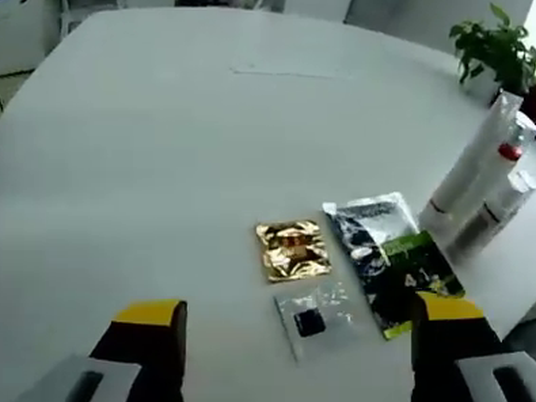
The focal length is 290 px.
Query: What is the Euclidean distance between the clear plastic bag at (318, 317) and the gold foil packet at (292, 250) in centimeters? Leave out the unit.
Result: 6.9
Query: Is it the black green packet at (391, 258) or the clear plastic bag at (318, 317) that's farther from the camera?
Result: black green packet
